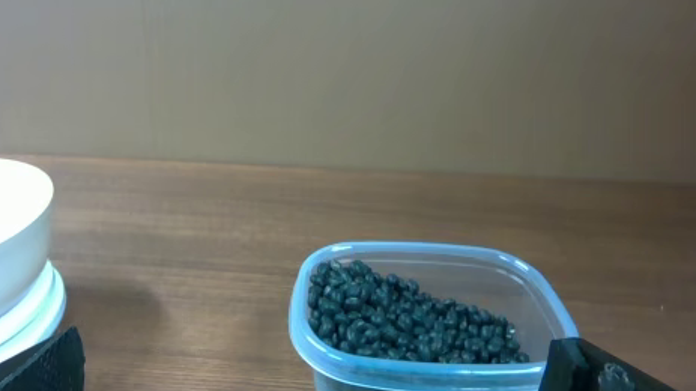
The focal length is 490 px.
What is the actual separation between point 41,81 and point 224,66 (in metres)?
0.232

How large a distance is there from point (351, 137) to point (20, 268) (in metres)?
0.406

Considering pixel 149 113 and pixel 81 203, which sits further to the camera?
pixel 149 113

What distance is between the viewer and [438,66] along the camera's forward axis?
0.581 meters

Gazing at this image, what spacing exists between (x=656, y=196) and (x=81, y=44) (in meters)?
0.723

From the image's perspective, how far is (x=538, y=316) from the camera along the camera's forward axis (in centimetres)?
31.4

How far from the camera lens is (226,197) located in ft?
1.786

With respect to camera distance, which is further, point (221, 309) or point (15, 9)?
point (15, 9)

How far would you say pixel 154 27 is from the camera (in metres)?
0.552

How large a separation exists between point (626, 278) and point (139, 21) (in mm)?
576

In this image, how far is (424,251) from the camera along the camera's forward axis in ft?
1.131

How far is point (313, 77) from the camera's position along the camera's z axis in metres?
0.583

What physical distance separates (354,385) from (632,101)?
53.0 cm

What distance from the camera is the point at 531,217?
551 millimetres

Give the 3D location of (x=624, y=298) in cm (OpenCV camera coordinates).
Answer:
(23.7, 8.8, 43.2)

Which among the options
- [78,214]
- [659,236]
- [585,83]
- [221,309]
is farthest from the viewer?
[585,83]

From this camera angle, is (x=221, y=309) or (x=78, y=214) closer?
(x=221, y=309)

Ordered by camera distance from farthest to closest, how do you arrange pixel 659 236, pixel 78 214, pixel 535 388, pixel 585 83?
pixel 585 83 → pixel 659 236 → pixel 78 214 → pixel 535 388

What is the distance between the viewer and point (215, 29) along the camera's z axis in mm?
554

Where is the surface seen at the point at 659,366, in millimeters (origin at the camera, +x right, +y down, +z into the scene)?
(222, 122, 363)

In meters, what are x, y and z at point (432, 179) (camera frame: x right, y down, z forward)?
(0.104, -0.020, 0.619)

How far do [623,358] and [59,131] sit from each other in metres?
0.654

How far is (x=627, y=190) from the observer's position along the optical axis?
0.627 metres
